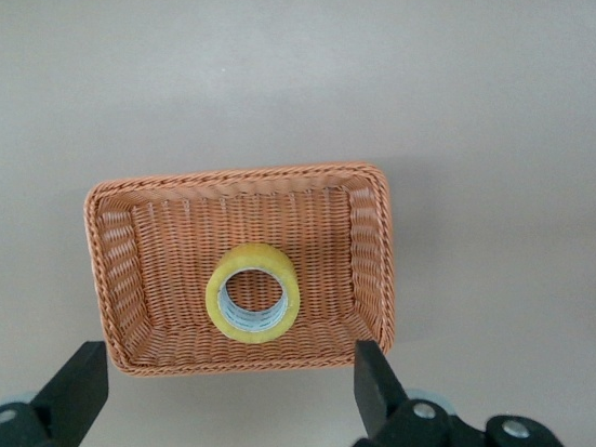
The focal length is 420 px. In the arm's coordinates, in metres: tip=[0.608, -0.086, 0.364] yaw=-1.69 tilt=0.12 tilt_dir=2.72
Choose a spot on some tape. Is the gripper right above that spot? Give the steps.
Tape: pixel (241, 325)
Where the gripper would land: (260, 187)
Gap right in the image ≈ -0.025 m
Gap up in the image ≈ -0.165 m
Image right, in the arm's axes = (cos(yaw), sin(yaw)) = (cos(-1.69), sin(-1.69)) = (-0.119, -0.993)
Image up, in the arm's axes = (-sin(yaw), cos(yaw)) = (0.993, -0.119)
Move = gap right * image right + gap up * image up = -0.025 * (-0.119, -0.993) + (-0.165) * (0.993, -0.119) = (-0.161, 0.044) m
Goal = tip + move = (0.608, -0.086) + (-0.161, 0.044) = (0.447, -0.042) m
Length of the move = sqrt((-0.161)^2 + 0.044^2) = 0.167 m
Lined up (within 0.02 m)? 0.167 >= 0.02, so no
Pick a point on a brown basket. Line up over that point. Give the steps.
Brown basket: pixel (160, 231)
Where the gripper would land: (260, 187)
Gap right in the image ≈ -0.129 m
Gap up in the image ≈ -0.061 m
Image right, in the arm's axes = (cos(yaw), sin(yaw)) = (cos(-1.69), sin(-1.69)) = (-0.119, -0.993)
Image up, in the arm's axes = (-sin(yaw), cos(yaw)) = (0.993, -0.119)
Move = gap right * image right + gap up * image up = -0.129 * (-0.119, -0.993) + (-0.061) * (0.993, -0.119) = (-0.045, 0.135) m
Goal = tip + move = (0.608, -0.086) + (-0.045, 0.135) = (0.563, 0.049) m
Length of the move = sqrt((-0.045)^2 + 0.135^2) = 0.142 m
Lined up before moving (within 0.02 m)? 0.142 >= 0.02, so no
